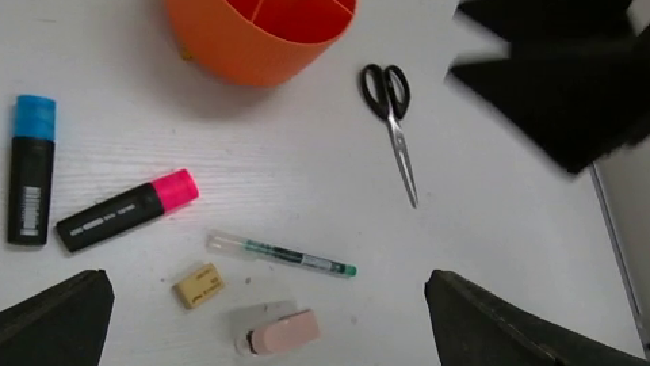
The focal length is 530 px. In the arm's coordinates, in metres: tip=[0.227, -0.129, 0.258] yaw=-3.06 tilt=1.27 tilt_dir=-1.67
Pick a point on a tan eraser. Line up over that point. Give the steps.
Tan eraser: at (202, 283)
Where the gripper would land: (97, 353)
Error right in the image ≈ 0.068 m
Error up in the image ≈ 0.053 m
Image right, in the arm's axes = (cos(yaw), sin(yaw)) = (cos(-3.06), sin(-3.06)) = (-0.997, -0.082)
Image up, in the arm's axes = (-sin(yaw), cos(yaw)) = (0.082, -0.997)
Move = error right · image right + error up · image up = 0.068 · (-0.997, -0.082) + 0.053 · (0.082, -0.997) = (-0.063, -0.058) m
New position = tip + move = (0.227, -0.129) + (-0.063, -0.058) = (0.164, -0.187) m
Distance to move = √((-0.063)² + (-0.058)²) = 0.086 m
Lined up before moving (within 0.02 m)? 0.086 ≥ 0.02, so no
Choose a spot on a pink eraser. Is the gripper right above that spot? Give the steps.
Pink eraser: at (295, 330)
Where the gripper would land: (97, 353)
Error right in the image ≈ 0.136 m
Error up in the image ≈ 0.020 m
Image right, in the arm's axes = (cos(yaw), sin(yaw)) = (cos(-3.06), sin(-3.06)) = (-0.997, -0.082)
Image up, in the arm's axes = (-sin(yaw), cos(yaw)) = (0.082, -0.997)
Move = error right · image right + error up · image up = 0.136 · (-0.997, -0.082) + 0.020 · (0.082, -0.997) = (-0.134, -0.031) m
New position = tip + move = (0.227, -0.129) + (-0.134, -0.031) = (0.093, -0.160) m
Distance to move = √((-0.134)² + (-0.031)²) = 0.138 m
Lined up (within 0.02 m)? 0.138 ≥ 0.02, so no
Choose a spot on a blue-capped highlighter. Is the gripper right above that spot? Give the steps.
Blue-capped highlighter: at (31, 171)
Where the gripper would land: (97, 353)
Error right in the image ≈ -0.058 m
Error up in the image ≈ 0.114 m
Image right, in the arm's axes = (cos(yaw), sin(yaw)) = (cos(-3.06), sin(-3.06)) = (-0.997, -0.082)
Image up, in the arm's axes = (-sin(yaw), cos(yaw)) = (0.082, -0.997)
Move = error right · image right + error up · image up = -0.058 · (-0.997, -0.082) + 0.114 · (0.082, -0.997) = (0.067, -0.109) m
New position = tip + move = (0.227, -0.129) + (0.067, -0.109) = (0.294, -0.238) m
Distance to move = √(0.067² + (-0.109)²) = 0.128 m
Lined up (within 0.02 m)? 0.128 ≥ 0.02, so no
